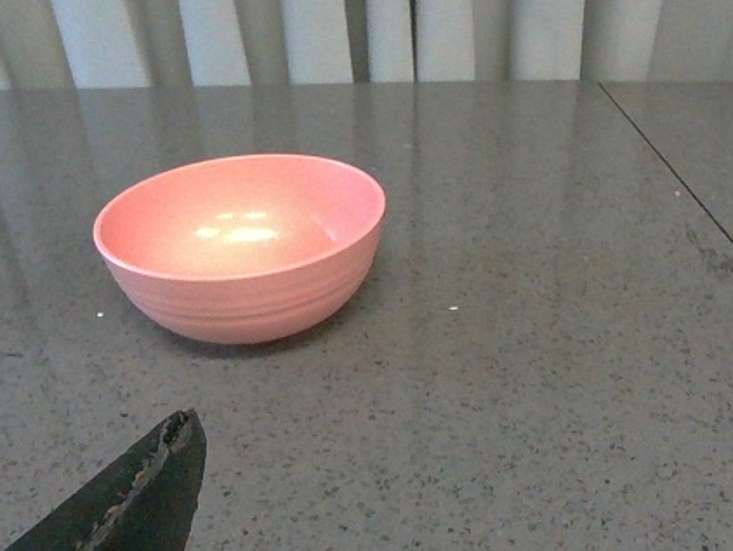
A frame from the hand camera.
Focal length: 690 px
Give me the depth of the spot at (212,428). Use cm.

27.6cm.

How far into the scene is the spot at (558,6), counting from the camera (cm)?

65.5cm.

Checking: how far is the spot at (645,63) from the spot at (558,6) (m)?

0.116m.

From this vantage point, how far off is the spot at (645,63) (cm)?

69.3cm.

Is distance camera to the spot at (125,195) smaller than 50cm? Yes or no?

Yes.

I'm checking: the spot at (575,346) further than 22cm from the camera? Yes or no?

Yes.

